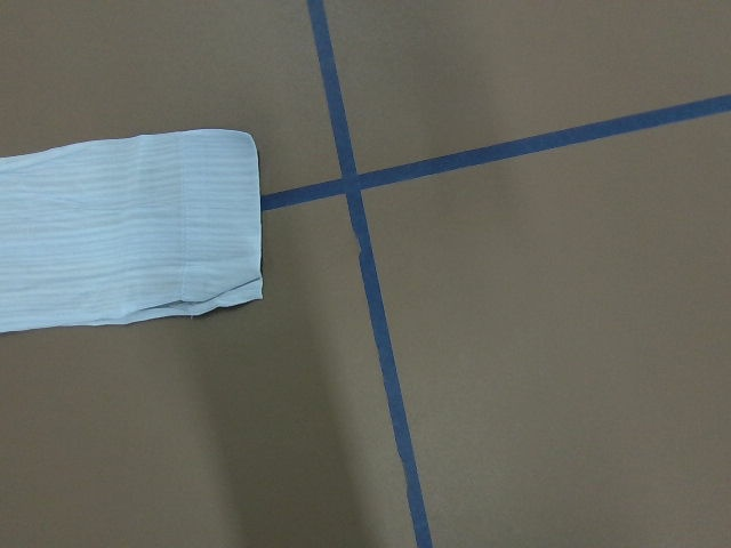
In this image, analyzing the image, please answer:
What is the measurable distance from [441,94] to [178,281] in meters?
0.208

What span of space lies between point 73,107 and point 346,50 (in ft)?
0.605

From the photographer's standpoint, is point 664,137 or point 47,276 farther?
point 47,276

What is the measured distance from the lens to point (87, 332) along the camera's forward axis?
35.5 cm

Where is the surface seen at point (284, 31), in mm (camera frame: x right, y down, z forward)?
(-53, -155, 340)

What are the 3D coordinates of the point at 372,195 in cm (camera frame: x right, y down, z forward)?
(0.4, -5.0, 34.1)

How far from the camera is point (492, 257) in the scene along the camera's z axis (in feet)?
1.112

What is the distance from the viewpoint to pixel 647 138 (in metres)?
0.331

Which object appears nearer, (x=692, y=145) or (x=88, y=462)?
(x=692, y=145)

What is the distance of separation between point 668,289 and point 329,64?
0.850 feet

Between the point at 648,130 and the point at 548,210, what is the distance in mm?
79

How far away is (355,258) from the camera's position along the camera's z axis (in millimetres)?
343

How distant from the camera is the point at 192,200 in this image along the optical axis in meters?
0.345

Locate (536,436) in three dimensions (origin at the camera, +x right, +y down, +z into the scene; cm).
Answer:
(11.0, 10.7, 34.2)

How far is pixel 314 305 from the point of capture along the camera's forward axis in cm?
34.6

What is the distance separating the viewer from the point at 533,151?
0.335 m

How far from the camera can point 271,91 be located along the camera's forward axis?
34.2 cm

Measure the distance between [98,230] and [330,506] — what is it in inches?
9.44

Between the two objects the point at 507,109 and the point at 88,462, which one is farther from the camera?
the point at 88,462

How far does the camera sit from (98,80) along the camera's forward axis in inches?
13.67

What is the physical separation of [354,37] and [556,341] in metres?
0.234
